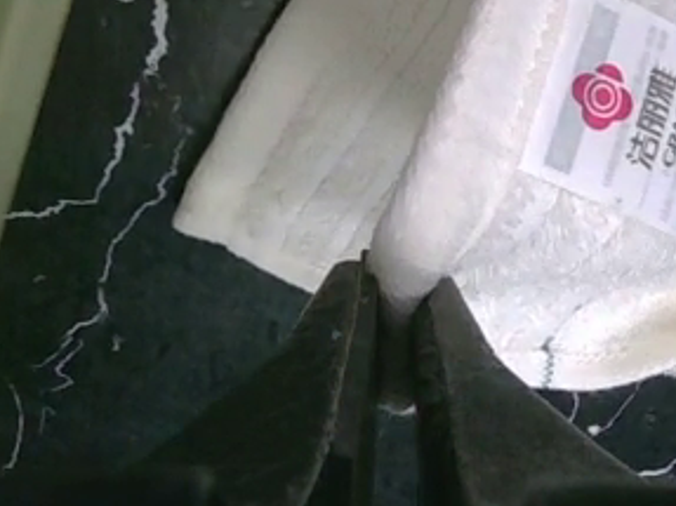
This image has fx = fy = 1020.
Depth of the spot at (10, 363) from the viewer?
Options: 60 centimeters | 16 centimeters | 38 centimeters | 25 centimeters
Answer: 25 centimeters
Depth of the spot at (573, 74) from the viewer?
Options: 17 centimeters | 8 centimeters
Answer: 17 centimeters
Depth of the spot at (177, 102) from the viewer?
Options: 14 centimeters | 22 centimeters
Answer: 22 centimeters
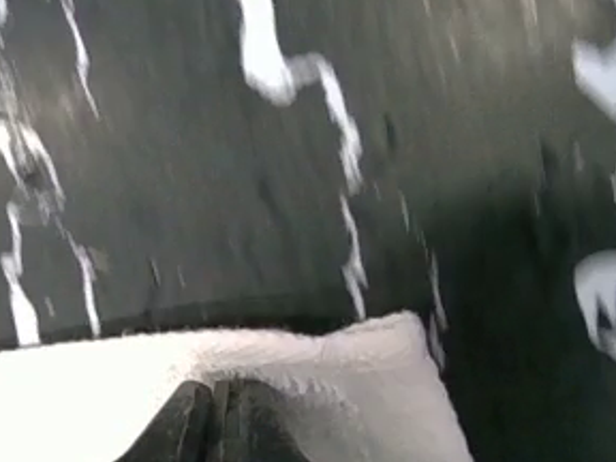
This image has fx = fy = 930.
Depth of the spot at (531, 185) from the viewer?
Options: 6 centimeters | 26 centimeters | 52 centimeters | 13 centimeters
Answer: 13 centimeters
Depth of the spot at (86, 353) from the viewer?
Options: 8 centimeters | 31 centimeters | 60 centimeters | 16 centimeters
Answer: 16 centimeters
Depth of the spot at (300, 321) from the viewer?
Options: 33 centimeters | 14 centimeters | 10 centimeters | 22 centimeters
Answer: 14 centimeters
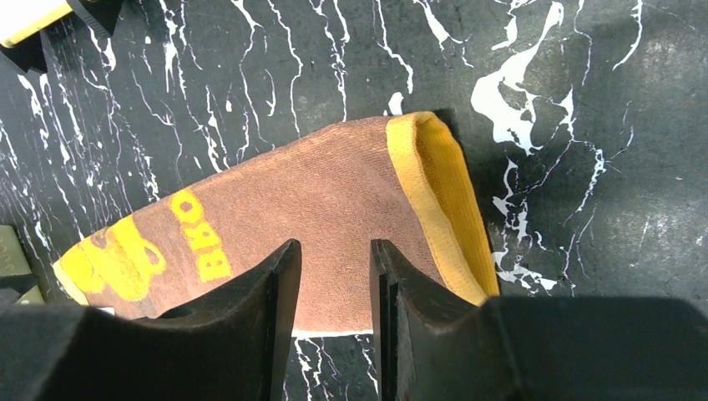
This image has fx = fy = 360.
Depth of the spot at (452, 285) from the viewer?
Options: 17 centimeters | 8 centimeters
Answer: 17 centimeters
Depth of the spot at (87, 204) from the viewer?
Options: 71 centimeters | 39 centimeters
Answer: 39 centimeters
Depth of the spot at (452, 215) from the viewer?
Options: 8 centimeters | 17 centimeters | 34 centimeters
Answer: 17 centimeters
